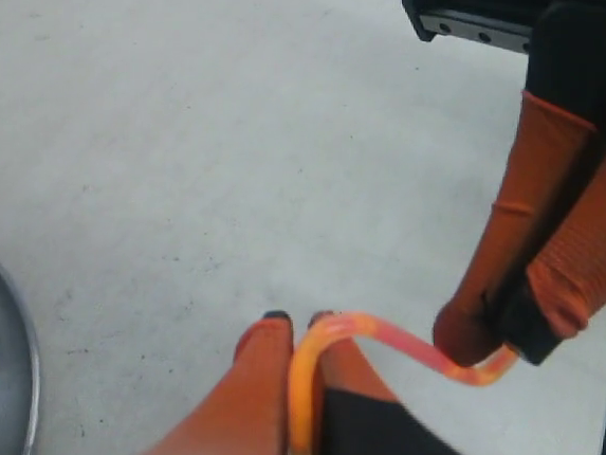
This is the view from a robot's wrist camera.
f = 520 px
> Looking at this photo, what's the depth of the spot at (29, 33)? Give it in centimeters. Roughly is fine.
42 centimeters or so.
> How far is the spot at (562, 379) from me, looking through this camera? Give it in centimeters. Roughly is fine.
Roughly 29 centimeters.
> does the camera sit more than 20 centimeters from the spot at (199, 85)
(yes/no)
Yes.
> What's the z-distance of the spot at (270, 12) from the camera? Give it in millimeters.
Roughly 376 millimeters from the viewpoint.
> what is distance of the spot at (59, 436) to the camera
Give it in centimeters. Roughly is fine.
Estimated at 28 centimeters.
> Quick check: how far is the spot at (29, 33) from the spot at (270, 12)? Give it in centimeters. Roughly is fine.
Just about 20 centimeters.
